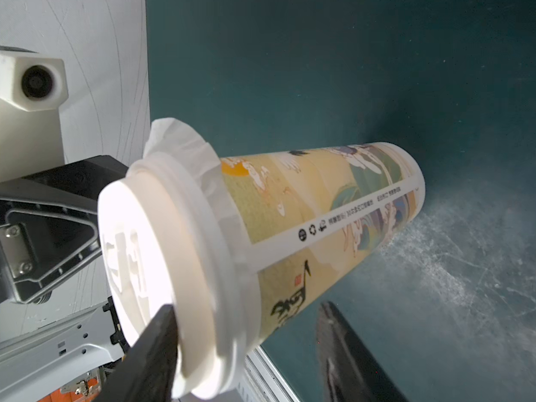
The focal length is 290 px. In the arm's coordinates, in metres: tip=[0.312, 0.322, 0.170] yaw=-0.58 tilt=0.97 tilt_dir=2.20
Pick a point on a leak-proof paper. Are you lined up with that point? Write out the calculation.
Leak-proof paper: pixel (178, 142)
Spot straight below the gripper: (238, 324)
Error right in the image ~ -0.031 m
Error up in the image ~ 0.054 m
Image right, in the arm's axes = (cos(yaw), sin(yaw)) = (cos(-0.58), sin(-0.58)) = (0.836, -0.548)
Image up, in the arm's axes = (-sin(yaw), cos(yaw)) = (0.548, 0.836)
Move = error right * image right + error up * image up = -0.031 * (0.836, -0.548) + 0.054 * (0.548, 0.836) = (0.004, 0.062) m
New position = tip + move = (0.312, 0.322) + (0.004, 0.062) = (0.316, 0.384) m
Distance to move = sqrt(0.004**2 + 0.062**2) = 0.062 m
Lined up (within 0.02 m)? 0.062 >= 0.02, so no
